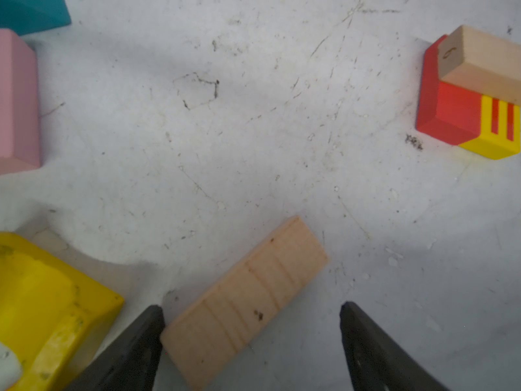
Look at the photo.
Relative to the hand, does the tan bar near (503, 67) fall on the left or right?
Right.

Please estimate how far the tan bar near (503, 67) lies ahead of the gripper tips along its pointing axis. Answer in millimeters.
Approximately 72 mm.

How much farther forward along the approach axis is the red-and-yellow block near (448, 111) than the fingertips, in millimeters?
Approximately 71 mm.

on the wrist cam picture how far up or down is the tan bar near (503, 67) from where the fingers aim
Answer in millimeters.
89 mm up.

